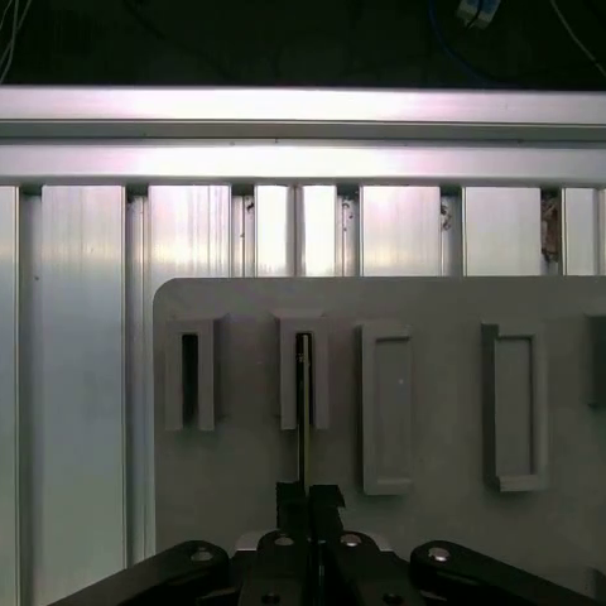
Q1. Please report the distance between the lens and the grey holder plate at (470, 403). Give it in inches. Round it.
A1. 7 in.

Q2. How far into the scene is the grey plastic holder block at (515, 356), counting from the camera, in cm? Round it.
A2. 17 cm.

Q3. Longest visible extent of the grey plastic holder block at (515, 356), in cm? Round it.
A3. 6 cm.

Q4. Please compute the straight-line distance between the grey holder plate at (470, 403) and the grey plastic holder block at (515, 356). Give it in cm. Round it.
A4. 2 cm.

